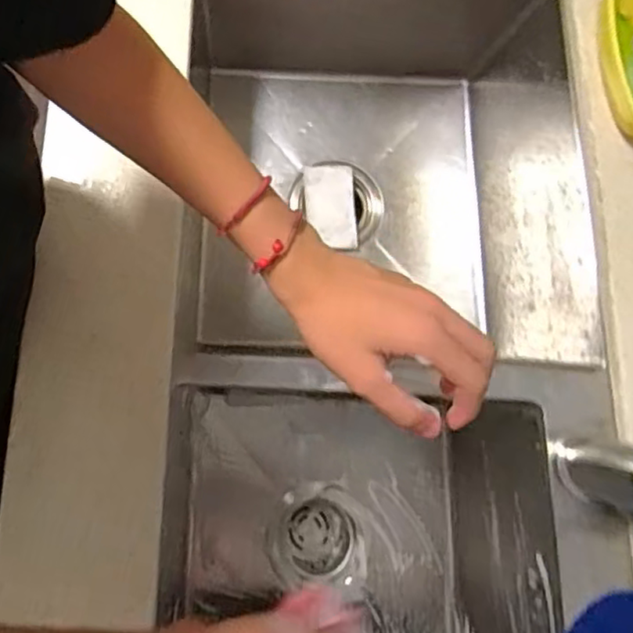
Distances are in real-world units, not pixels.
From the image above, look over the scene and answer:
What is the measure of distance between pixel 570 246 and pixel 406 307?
29.7cm

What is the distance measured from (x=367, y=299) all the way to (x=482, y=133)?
1.880 ft

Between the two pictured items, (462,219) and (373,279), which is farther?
(462,219)

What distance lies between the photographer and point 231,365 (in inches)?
20.59

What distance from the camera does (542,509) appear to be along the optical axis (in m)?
0.628

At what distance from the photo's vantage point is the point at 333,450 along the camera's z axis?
2.349ft

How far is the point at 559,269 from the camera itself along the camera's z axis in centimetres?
62.5

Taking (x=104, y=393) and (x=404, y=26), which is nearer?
(x=104, y=393)

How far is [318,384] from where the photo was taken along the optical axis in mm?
527

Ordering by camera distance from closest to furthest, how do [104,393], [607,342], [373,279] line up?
1. [373,279]
2. [104,393]
3. [607,342]

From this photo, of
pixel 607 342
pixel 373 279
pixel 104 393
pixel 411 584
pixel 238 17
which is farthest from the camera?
pixel 411 584

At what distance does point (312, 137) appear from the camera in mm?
760

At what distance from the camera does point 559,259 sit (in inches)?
24.65

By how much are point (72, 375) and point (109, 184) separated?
15.9cm

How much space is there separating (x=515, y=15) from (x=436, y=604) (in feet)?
1.969

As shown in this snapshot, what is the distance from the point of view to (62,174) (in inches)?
19.35

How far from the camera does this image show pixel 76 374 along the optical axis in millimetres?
485

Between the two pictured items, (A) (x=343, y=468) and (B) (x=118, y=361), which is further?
(A) (x=343, y=468)

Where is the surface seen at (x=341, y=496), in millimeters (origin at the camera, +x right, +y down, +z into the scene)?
(19, 180, 719)

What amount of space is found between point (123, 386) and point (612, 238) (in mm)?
432

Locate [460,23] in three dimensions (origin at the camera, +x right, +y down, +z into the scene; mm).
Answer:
(155, -319, 656)

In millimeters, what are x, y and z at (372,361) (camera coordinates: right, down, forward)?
(29, 22, 378)

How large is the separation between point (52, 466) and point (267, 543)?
0.307m
